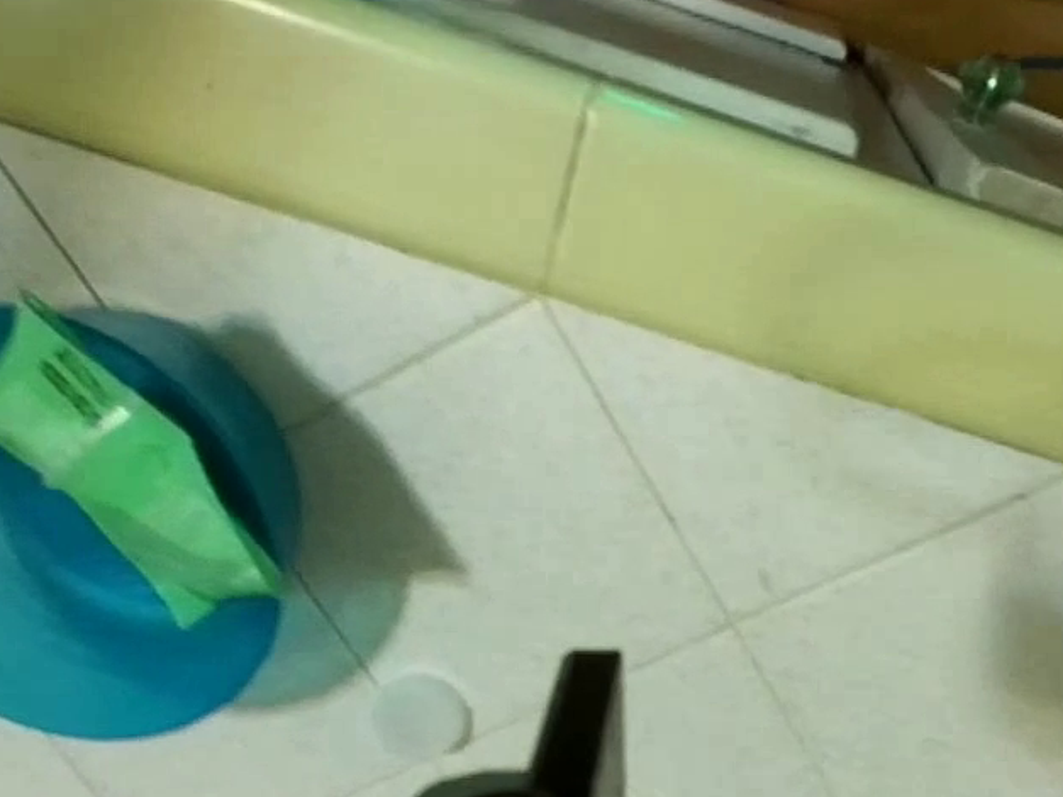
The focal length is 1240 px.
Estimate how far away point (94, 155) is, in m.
0.318
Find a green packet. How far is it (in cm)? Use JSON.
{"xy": [50, 407], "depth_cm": 28.8}
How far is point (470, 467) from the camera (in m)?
0.347
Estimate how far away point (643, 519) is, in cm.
35.0
